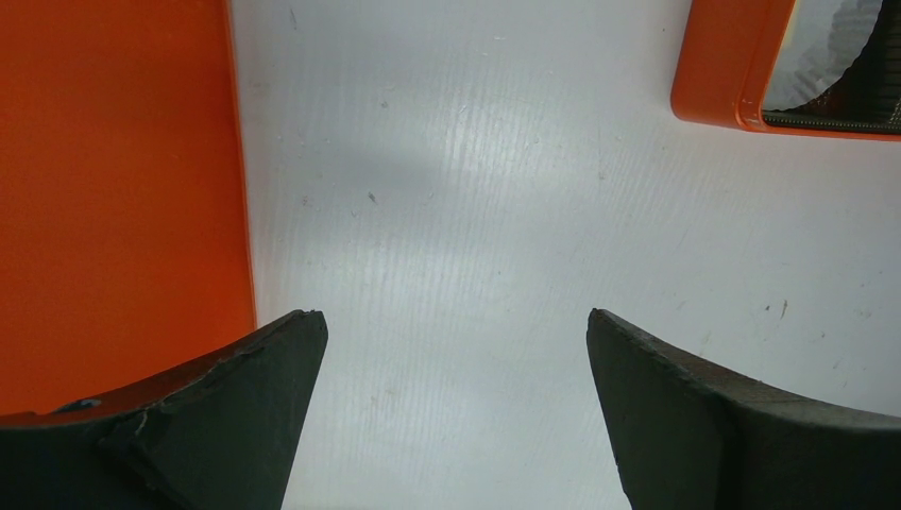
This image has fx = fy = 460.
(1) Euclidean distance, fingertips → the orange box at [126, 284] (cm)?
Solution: 18.6 centimetres
